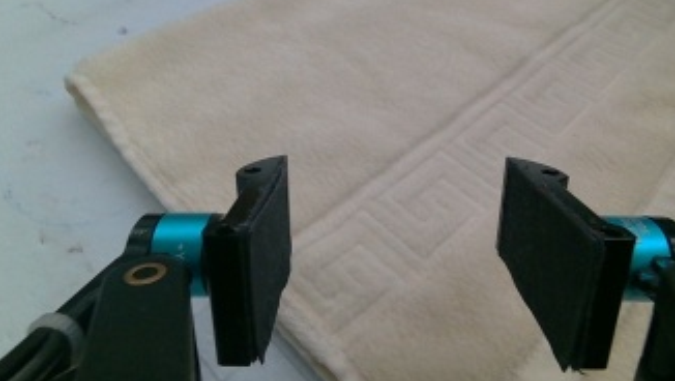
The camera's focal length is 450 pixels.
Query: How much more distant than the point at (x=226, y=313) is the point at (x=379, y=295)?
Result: 8.8 centimeters
